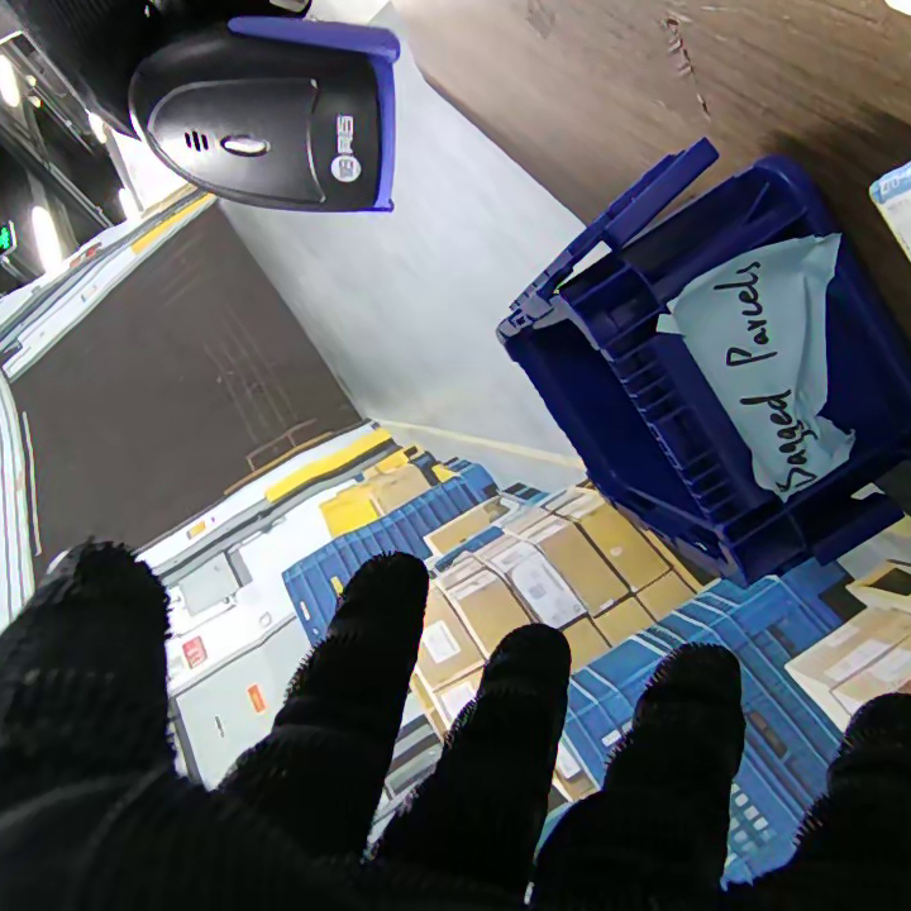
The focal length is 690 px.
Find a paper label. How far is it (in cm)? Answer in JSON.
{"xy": [873, 647], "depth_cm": 51.4}
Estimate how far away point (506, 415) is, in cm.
70.7
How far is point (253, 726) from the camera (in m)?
0.589
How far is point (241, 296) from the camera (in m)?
0.909
